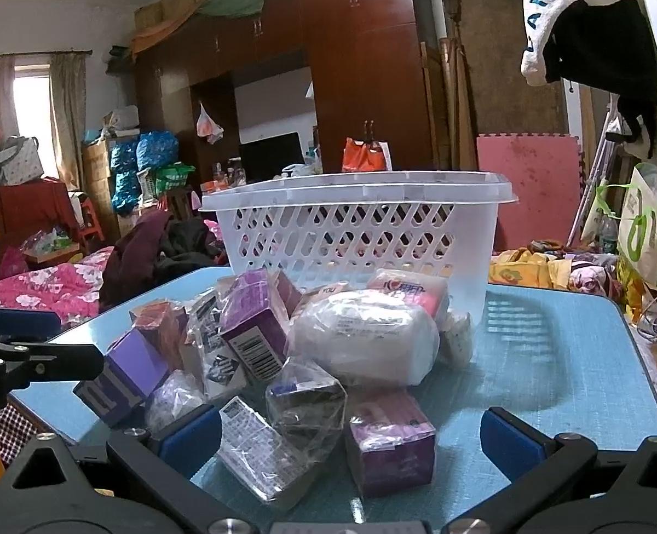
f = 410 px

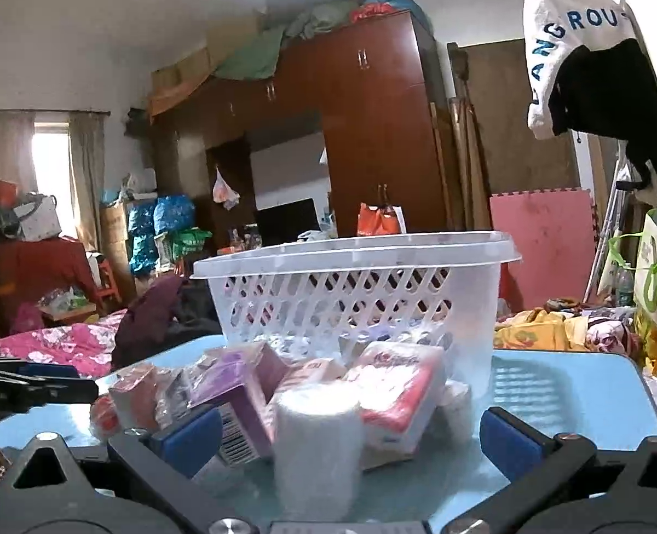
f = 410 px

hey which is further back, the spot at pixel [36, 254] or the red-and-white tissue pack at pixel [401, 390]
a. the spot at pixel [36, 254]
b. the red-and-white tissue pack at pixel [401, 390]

a

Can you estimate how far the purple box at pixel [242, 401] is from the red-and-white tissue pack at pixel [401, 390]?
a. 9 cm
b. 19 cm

a

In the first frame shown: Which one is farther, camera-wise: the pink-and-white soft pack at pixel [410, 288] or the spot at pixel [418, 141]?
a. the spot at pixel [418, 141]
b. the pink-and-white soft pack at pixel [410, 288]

a

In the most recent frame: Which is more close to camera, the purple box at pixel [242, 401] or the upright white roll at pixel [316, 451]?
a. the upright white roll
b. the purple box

a

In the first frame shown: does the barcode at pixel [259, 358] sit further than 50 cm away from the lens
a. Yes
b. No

b

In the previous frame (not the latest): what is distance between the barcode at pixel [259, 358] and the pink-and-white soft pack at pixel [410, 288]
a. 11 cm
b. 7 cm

a

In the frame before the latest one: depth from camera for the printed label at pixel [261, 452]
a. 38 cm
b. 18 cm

b

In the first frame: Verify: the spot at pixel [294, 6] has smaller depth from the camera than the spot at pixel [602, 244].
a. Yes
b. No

b

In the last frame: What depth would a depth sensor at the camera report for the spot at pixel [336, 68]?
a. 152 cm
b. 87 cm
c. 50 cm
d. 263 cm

d

